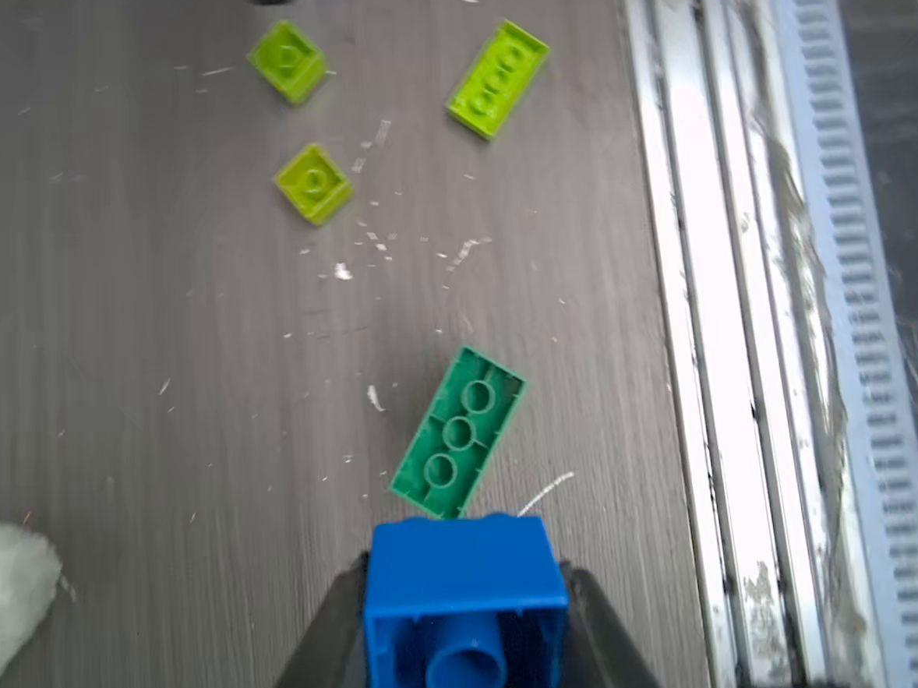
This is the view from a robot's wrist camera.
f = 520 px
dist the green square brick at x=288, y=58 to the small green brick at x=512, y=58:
14.0 cm
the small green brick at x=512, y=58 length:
6.8 cm
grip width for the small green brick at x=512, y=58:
3.6 cm
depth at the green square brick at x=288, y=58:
32.6 cm
